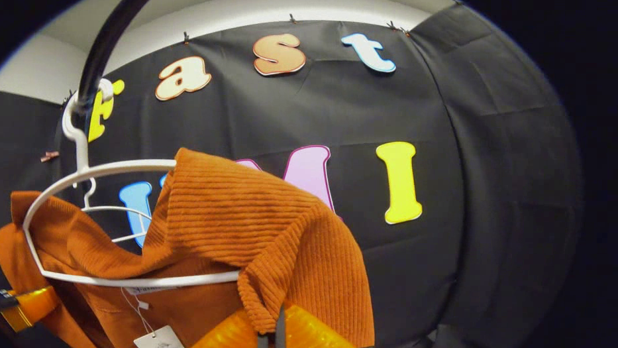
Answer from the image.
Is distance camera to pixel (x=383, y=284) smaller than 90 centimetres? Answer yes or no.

yes

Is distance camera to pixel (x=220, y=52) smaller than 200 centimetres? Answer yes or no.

yes

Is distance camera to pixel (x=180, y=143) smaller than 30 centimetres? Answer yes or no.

no

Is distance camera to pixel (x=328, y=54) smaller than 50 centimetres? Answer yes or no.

no

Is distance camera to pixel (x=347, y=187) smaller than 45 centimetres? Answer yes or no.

no

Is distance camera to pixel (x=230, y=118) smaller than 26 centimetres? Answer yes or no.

no

